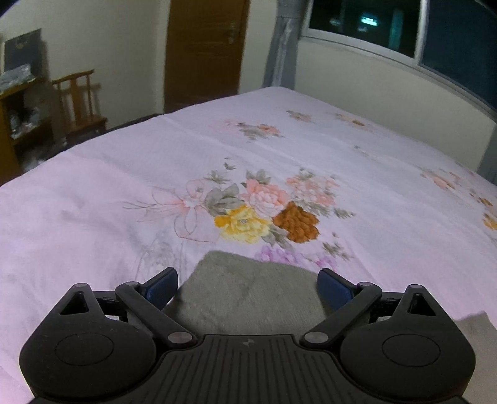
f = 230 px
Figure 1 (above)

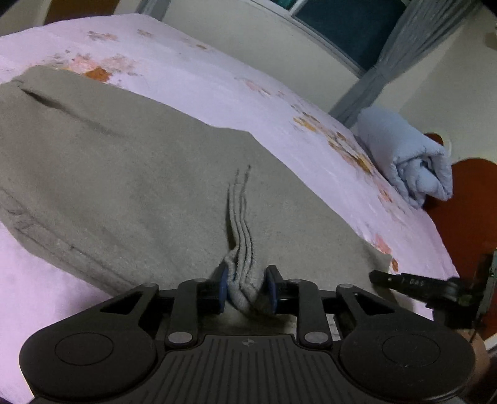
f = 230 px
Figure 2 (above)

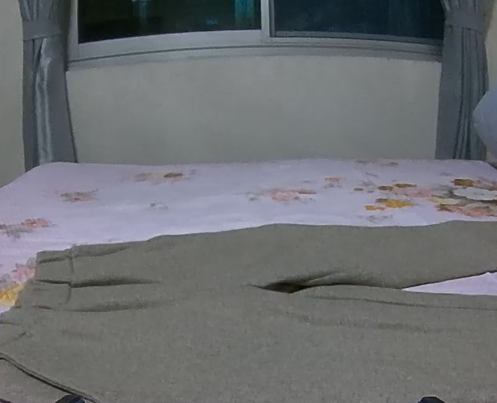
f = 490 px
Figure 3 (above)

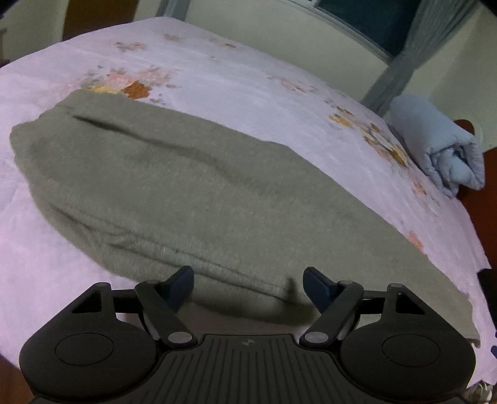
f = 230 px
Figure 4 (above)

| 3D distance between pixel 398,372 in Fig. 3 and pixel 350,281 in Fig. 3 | 173 millimetres |
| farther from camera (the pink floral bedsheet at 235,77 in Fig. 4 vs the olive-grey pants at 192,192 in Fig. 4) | the pink floral bedsheet |
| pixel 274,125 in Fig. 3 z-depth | 1938 millimetres |
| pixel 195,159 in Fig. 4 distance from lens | 247 millimetres |
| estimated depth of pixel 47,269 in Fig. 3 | 550 millimetres |
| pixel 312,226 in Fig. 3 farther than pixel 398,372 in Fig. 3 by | 341 millimetres |
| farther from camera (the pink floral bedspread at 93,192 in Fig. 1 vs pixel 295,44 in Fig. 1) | pixel 295,44 in Fig. 1 |
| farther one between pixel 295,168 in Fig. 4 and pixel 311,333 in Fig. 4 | pixel 295,168 in Fig. 4 |
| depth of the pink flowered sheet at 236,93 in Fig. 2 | 493 millimetres |
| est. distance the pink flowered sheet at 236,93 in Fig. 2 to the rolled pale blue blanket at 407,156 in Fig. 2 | 772 millimetres |
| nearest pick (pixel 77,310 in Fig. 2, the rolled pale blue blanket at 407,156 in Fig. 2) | pixel 77,310 in Fig. 2 |
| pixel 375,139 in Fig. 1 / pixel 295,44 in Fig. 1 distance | 1029 millimetres |
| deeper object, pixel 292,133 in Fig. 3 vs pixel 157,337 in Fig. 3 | pixel 292,133 in Fig. 3 |
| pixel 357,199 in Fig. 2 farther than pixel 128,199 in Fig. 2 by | 333 millimetres |
